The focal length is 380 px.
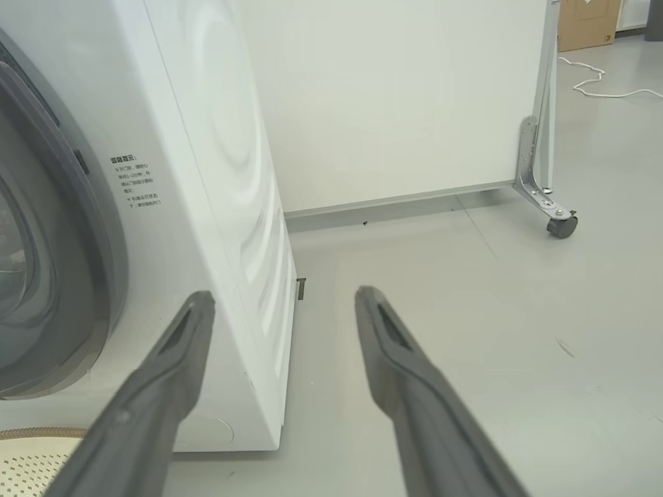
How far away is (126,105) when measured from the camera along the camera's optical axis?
27.1 cm

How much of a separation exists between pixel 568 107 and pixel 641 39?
1334mm

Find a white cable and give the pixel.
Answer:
[642, 91]

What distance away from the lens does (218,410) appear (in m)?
0.482

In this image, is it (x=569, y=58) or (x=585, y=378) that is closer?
(x=585, y=378)

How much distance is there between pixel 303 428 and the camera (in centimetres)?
60.4

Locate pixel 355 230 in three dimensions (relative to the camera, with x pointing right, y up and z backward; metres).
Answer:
(0.065, 0.050, -1.078)

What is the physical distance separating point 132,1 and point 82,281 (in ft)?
0.745

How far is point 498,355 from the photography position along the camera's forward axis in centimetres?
69.5

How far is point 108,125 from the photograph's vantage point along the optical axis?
279 mm

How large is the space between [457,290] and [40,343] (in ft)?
2.435

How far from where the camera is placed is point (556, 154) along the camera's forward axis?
131.2 centimetres

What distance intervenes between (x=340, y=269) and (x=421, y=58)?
0.495m

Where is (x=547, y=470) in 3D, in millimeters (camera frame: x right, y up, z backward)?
(284, -292, -531)

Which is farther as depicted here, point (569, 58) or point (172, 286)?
point (569, 58)

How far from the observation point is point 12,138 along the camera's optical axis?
242 mm

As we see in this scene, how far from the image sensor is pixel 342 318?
2.625ft

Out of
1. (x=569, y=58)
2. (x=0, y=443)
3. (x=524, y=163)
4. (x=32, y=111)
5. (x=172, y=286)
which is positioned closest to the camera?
(x=32, y=111)
